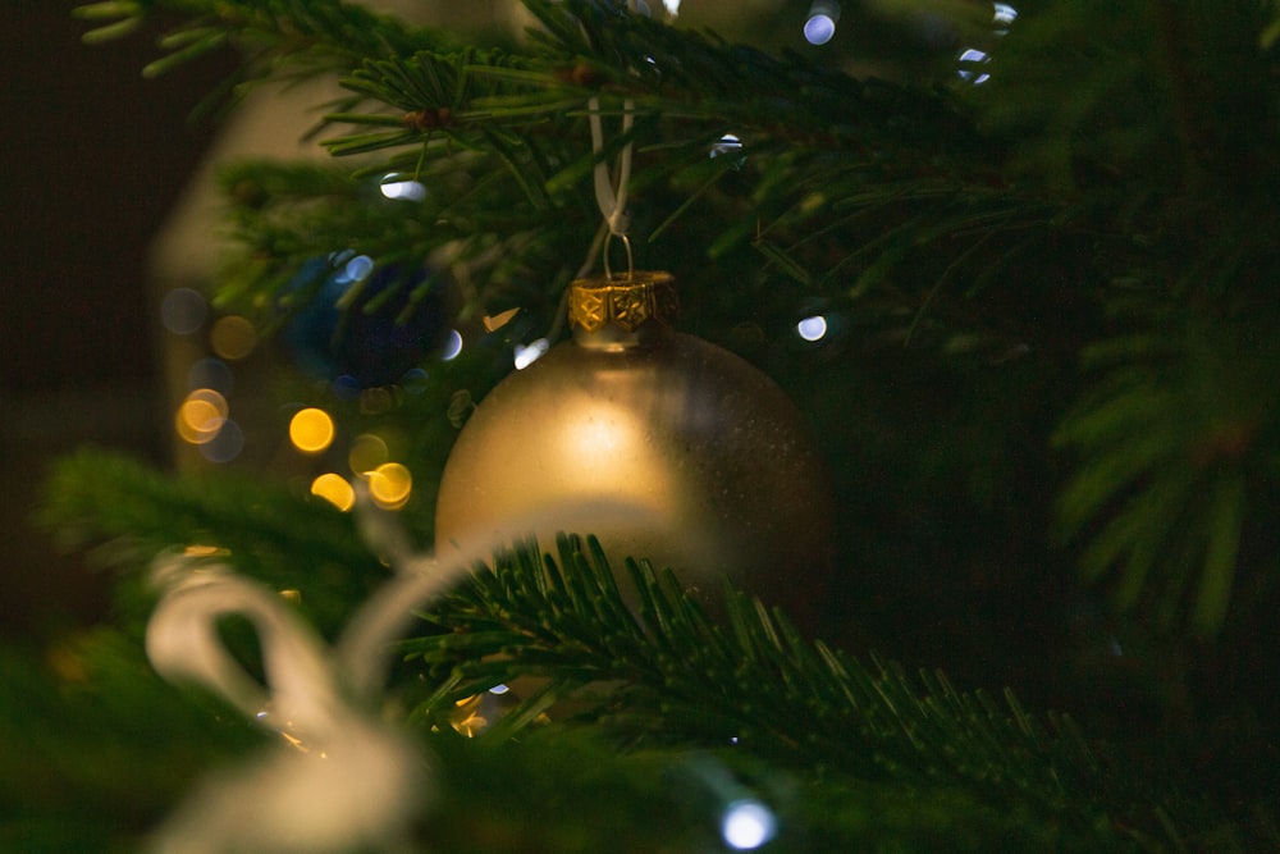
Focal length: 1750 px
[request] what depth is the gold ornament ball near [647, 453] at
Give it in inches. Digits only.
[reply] 10.9
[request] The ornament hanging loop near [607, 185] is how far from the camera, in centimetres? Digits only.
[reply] 28.8
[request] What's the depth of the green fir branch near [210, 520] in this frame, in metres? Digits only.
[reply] 0.280
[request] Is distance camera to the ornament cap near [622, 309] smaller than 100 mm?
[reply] no
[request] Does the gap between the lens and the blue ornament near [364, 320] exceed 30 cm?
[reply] yes
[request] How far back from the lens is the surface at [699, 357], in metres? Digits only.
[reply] 0.287
